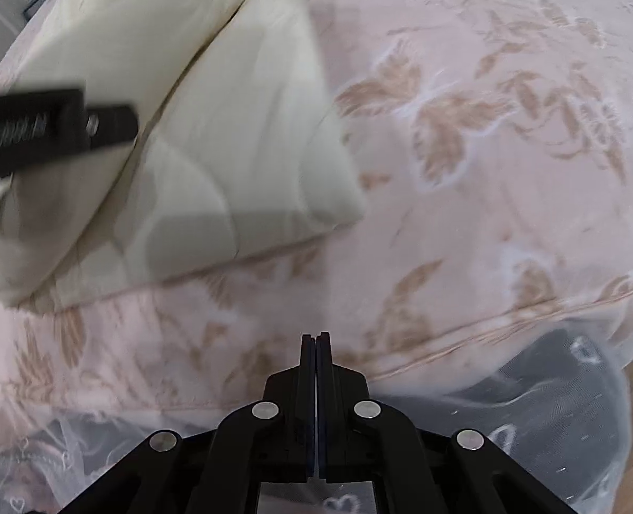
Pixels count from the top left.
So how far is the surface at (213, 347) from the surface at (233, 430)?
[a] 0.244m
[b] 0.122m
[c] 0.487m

b

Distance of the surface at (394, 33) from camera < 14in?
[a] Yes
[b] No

a

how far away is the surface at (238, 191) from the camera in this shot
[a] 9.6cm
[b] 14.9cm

b

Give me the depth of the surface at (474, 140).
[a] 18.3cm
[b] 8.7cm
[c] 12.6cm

a

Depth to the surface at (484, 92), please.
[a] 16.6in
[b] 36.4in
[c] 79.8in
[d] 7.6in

d

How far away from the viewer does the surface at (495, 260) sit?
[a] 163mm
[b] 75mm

a

